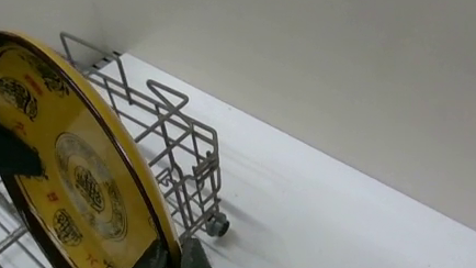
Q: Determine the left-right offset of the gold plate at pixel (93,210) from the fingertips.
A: Left: 0.043 m.
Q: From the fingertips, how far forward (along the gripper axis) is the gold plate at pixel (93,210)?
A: 0.049 m.
